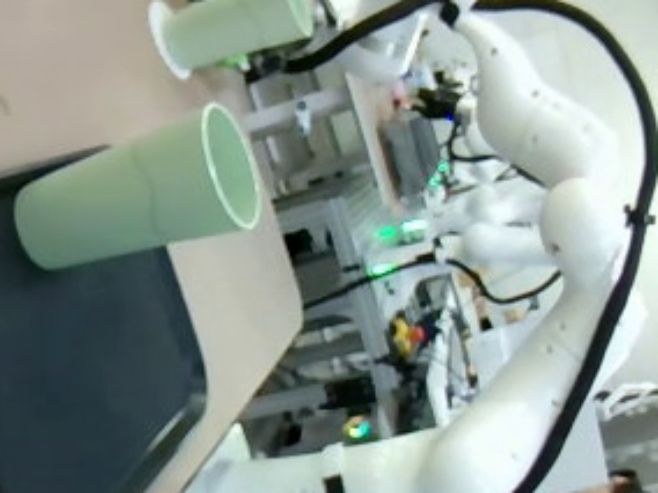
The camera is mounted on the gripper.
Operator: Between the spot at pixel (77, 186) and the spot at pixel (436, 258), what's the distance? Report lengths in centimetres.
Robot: 205.9
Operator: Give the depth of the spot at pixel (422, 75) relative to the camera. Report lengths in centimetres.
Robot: 254.6
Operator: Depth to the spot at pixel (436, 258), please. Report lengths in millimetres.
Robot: 2548
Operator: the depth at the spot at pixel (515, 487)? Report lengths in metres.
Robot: 0.955
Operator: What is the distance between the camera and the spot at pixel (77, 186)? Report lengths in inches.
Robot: 21.7
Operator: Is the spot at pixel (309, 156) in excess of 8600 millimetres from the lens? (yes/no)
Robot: No.
